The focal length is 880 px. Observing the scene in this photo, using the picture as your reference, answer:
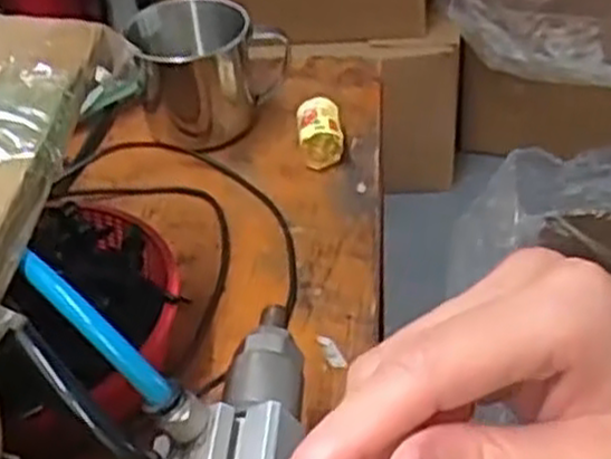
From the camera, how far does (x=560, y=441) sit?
190mm

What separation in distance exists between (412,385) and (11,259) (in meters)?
0.145

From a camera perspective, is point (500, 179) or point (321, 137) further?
point (500, 179)

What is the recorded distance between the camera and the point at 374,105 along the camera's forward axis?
0.567 meters

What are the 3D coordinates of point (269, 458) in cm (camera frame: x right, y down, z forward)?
(-1.1, 6.9, 26.3)

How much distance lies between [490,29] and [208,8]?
3.317 feet

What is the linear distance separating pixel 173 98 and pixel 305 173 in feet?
0.295

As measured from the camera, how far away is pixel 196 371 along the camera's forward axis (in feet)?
1.346

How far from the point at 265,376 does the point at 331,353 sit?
10.3 centimetres

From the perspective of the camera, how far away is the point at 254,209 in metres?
0.492

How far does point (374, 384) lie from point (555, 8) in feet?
4.511

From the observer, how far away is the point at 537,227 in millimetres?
901

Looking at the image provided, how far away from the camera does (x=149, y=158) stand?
1.741 feet

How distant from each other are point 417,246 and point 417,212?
0.075m

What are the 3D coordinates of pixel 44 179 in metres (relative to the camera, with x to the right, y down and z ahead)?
(-0.087, -0.017, 0.294)

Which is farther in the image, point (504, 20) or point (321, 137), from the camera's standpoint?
point (504, 20)

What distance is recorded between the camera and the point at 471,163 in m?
1.736

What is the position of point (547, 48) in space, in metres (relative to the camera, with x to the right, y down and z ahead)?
(0.406, -0.303, 1.473)

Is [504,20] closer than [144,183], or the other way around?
[144,183]

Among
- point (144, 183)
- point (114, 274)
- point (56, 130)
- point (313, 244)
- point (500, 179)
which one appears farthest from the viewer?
point (500, 179)

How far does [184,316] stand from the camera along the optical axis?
1.435ft

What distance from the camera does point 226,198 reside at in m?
0.502

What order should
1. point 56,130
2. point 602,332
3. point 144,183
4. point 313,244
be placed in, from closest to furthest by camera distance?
point 602,332, point 56,130, point 313,244, point 144,183
